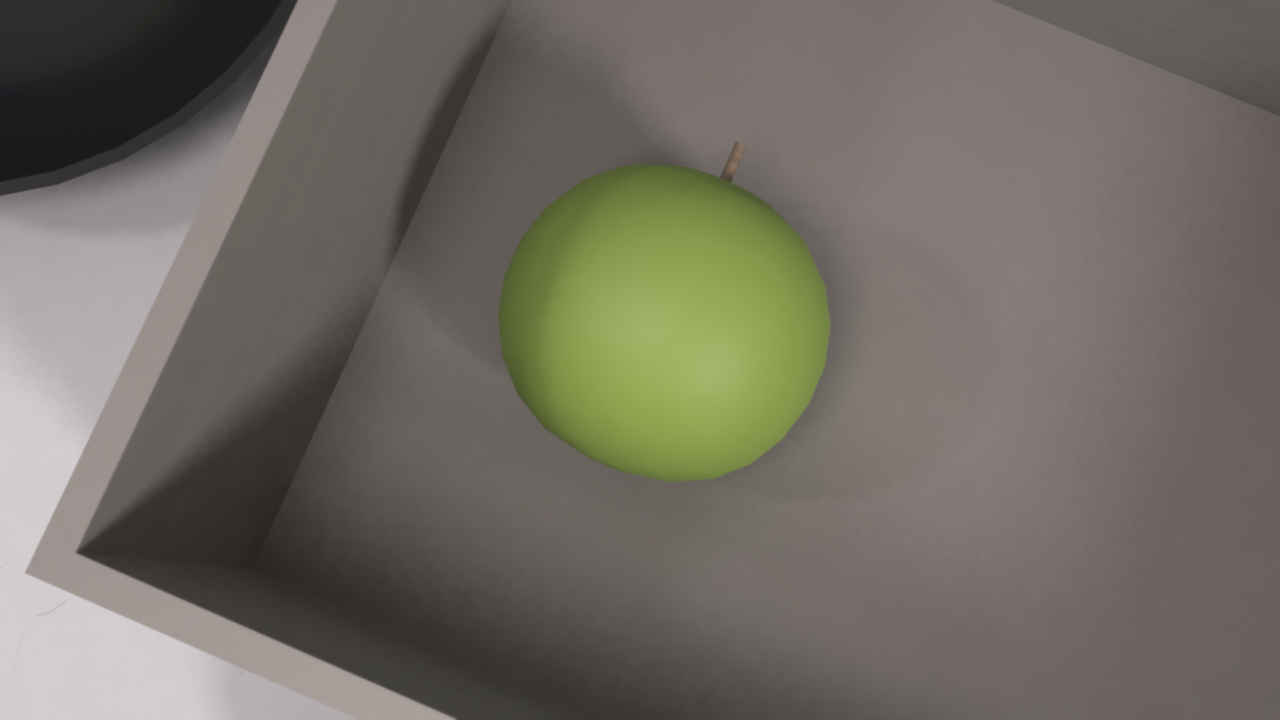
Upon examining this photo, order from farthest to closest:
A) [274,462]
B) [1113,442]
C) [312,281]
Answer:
[1113,442] → [274,462] → [312,281]

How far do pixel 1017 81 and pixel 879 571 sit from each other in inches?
4.68

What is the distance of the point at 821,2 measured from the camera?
0.384 m

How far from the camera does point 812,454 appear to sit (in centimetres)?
36.9

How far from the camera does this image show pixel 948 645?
362 millimetres

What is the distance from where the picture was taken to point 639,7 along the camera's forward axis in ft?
1.259

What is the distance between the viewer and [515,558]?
36.5 cm

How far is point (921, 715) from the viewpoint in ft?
1.182

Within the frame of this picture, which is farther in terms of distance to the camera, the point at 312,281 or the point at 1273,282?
the point at 1273,282

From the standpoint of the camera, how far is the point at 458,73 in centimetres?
36.2

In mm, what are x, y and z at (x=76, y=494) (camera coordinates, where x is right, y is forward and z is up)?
(-86, 250, -21)

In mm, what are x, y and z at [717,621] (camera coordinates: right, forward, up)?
(17, 363, -58)

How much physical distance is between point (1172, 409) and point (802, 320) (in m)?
0.106

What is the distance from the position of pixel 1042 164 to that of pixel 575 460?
0.128 meters

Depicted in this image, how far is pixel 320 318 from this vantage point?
1.092ft

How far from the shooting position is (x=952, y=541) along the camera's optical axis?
36.6 centimetres

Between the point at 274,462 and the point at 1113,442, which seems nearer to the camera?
the point at 274,462

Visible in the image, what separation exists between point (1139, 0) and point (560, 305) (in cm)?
14.8

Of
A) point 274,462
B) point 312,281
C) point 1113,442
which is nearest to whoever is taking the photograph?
point 312,281

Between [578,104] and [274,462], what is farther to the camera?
[578,104]

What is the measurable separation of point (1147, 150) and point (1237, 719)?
5.12 inches

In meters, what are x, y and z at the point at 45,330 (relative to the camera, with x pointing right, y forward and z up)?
(-0.137, 0.375, 0.007)

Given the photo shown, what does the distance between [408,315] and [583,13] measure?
8.2cm
